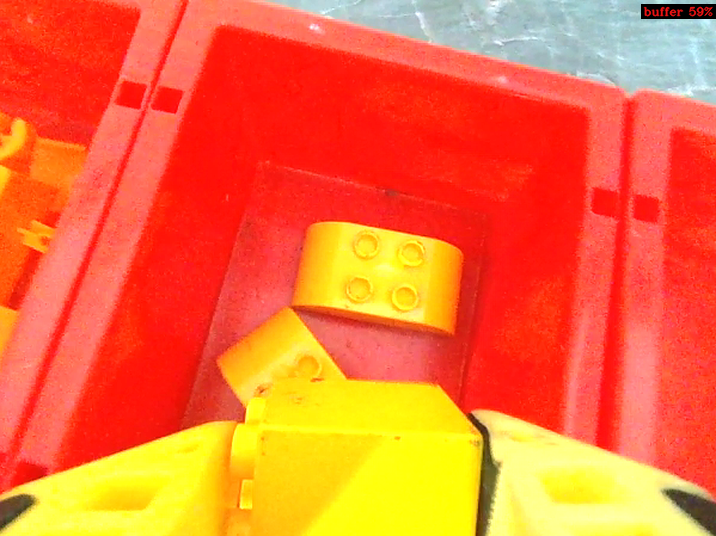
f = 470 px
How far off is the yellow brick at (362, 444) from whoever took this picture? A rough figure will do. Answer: about 8 cm
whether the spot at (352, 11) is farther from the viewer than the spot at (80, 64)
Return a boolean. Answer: true
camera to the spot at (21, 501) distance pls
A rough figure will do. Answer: about 6 cm
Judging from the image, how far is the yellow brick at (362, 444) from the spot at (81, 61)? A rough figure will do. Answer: about 15 cm
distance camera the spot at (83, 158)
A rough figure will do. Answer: about 17 cm
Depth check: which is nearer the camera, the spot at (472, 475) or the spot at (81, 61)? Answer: the spot at (472, 475)
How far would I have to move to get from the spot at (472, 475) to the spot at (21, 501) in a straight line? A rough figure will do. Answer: about 7 cm
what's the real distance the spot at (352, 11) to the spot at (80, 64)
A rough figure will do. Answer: about 12 cm
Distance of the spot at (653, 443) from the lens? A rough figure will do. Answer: about 10 cm
